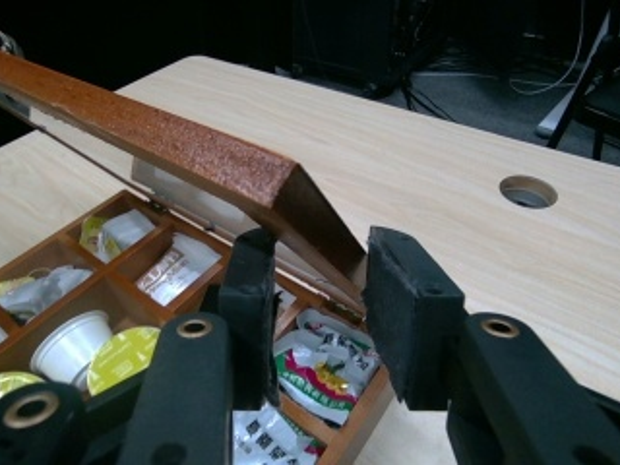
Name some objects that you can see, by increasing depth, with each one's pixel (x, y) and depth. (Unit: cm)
1. white sachet: [266, 436]; 20.8 cm
2. white plastic cup: [64, 355]; 24.9 cm
3. yellow-green round lid: [128, 353]; 25.2 cm
4. white sachet: [188, 258]; 31.0 cm
5. white sachet: [126, 229]; 32.3 cm

